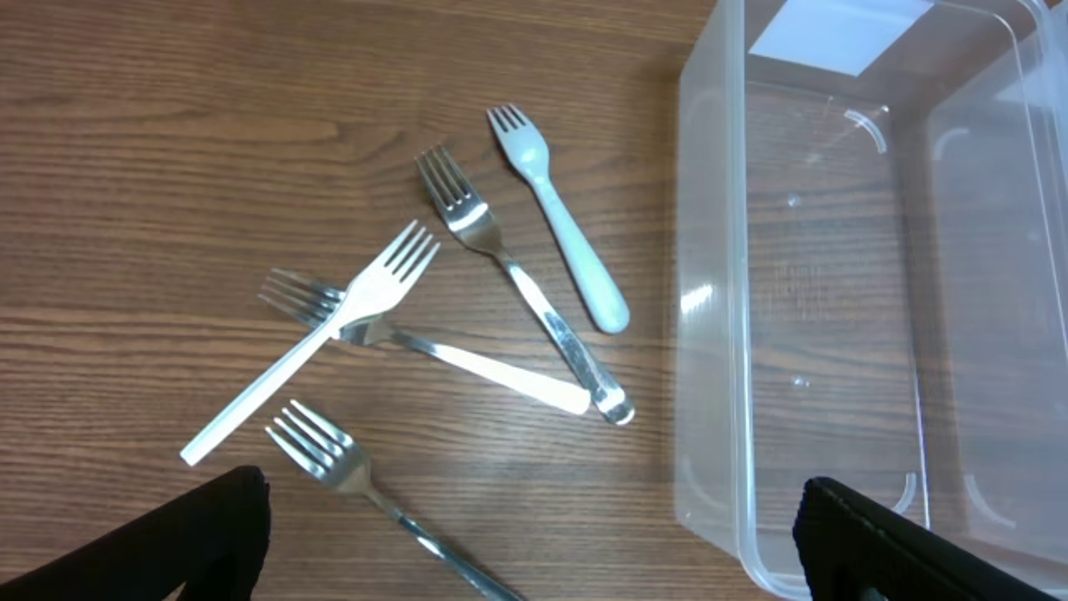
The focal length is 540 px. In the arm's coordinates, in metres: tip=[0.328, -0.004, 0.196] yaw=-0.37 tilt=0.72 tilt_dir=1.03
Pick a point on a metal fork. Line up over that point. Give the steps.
Metal fork: pixel (461, 206)
Spot straight below the gripper: (474, 458)
Gap right in the image ≈ -0.014 m
Gap up in the image ≈ 0.142 m
Image right, in the arm's axes = (cos(yaw), sin(yaw)) = (cos(-0.37), sin(-0.37)) = (0.932, -0.362)
Image up, in the arm's axes = (-sin(yaw), cos(yaw)) = (0.362, 0.932)
Move = gap right × image right + gap up × image up = -0.014 × (0.932, -0.362) + 0.142 × (0.362, 0.932) = (0.038, 0.137) m
New position = tip + move = (0.328, -0.004) + (0.038, 0.137) = (0.366, 0.133) m
Distance to move = √(0.038² + 0.137²) = 0.142 m
Lined up before the move (within 0.02 m)? 0.142 ≥ 0.02, so no
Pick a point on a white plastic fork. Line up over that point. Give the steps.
White plastic fork: pixel (521, 139)
Spot straight below the gripper: (474, 458)
Gap right in the image ≈ 0.020 m
Gap up in the image ≈ 0.188 m
Image right, in the arm's axes = (cos(yaw), sin(yaw)) = (cos(-0.37), sin(-0.37)) = (0.932, -0.362)
Image up, in the arm's axes = (-sin(yaw), cos(yaw)) = (0.362, 0.932)
Move = gap right × image right + gap up × image up = 0.020 × (0.932, -0.362) + 0.188 × (0.362, 0.932) = (0.087, 0.168) m
New position = tip + move = (0.328, -0.004) + (0.087, 0.168) = (0.415, 0.164) m
Distance to move = √(0.087² + 0.168²) = 0.189 m
Lined up before the move (within 0.02 m)? 0.189 ≥ 0.02, so no
